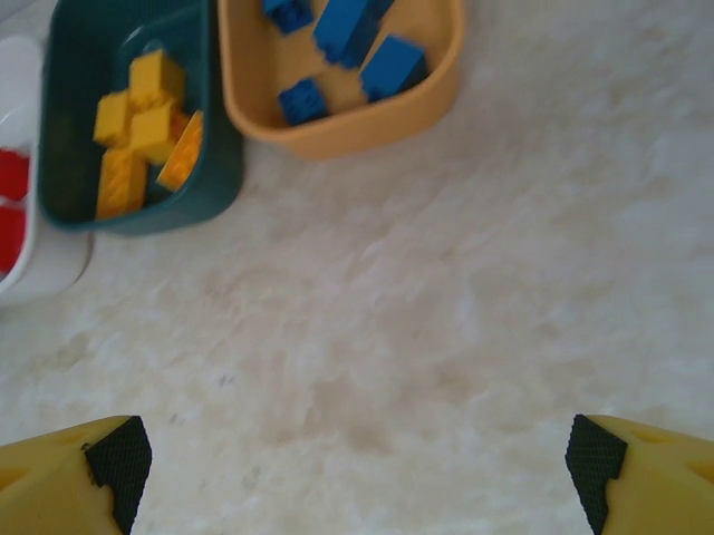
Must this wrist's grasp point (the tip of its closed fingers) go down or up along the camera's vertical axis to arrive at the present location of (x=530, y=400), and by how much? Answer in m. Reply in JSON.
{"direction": "down", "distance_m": 0.043}

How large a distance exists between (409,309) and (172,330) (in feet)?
0.651

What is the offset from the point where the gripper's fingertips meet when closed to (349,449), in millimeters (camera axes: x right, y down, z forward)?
(-6, 84, 202)

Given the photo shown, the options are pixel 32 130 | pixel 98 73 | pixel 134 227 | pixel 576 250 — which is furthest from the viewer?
pixel 32 130

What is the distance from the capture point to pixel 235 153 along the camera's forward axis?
340 millimetres

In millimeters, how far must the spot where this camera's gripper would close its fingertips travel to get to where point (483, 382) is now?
202

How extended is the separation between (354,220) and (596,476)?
0.852 feet

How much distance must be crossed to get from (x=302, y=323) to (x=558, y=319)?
17.3 cm

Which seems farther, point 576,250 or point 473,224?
point 473,224

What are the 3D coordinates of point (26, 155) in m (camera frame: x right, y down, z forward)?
(-0.335, -0.118, 0.440)

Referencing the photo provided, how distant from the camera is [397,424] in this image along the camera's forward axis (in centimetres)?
28.8

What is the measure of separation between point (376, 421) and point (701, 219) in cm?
23.4

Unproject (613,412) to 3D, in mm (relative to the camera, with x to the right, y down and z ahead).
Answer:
(148, 81, 251)

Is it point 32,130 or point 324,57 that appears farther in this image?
point 32,130

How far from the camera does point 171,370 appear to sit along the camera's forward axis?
0.353m

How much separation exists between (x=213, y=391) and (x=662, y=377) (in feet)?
0.981

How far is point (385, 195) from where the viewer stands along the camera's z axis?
0.322 m

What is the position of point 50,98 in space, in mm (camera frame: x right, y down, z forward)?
(-258, -146, 366)

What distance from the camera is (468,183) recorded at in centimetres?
30.4

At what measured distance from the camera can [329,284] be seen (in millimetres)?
323

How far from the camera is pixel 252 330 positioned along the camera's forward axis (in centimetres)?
33.6

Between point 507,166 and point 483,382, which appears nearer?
point 483,382

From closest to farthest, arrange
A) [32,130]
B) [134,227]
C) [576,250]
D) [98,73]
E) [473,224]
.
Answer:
1. [576,250]
2. [473,224]
3. [134,227]
4. [98,73]
5. [32,130]

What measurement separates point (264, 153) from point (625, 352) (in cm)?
29.6

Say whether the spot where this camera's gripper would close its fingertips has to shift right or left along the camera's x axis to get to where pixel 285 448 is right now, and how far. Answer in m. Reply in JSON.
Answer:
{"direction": "left", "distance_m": 0.052}

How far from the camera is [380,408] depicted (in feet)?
0.964

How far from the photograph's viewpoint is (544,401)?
26.3 centimetres
